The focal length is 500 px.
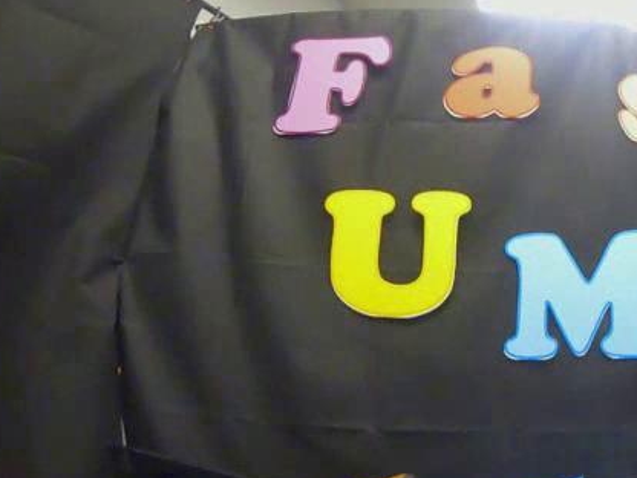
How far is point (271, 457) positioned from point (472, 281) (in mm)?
637

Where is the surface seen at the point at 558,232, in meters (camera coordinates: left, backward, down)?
(-0.504, -0.978, -0.022)

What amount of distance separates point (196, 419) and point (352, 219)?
62.3cm

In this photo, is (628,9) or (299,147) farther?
(628,9)

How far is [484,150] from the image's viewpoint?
1.088 meters

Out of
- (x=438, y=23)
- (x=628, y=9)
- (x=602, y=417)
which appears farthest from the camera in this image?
(x=628, y=9)

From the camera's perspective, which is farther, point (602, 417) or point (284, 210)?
point (284, 210)

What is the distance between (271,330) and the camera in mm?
1108

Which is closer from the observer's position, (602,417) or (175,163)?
(602,417)

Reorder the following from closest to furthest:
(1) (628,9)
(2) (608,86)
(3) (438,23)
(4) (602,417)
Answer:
(4) (602,417) → (2) (608,86) → (3) (438,23) → (1) (628,9)

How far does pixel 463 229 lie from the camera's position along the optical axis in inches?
41.79

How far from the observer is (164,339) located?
3.607 feet

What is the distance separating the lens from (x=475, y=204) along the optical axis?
106.4 centimetres

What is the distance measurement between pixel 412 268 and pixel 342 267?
15.8cm

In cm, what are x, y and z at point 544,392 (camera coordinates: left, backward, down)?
(-44.4, -90.4, 36.6)

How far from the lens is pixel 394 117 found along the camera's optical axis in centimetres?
118.6

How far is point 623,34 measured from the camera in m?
1.059

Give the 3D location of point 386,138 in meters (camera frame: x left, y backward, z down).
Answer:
(-0.149, -1.177, -0.271)

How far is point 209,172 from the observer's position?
1.217 metres

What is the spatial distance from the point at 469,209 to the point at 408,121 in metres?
0.296

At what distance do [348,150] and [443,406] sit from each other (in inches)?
27.51

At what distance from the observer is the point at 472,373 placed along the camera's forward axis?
3.184ft

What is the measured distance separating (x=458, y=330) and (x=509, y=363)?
13.4 cm
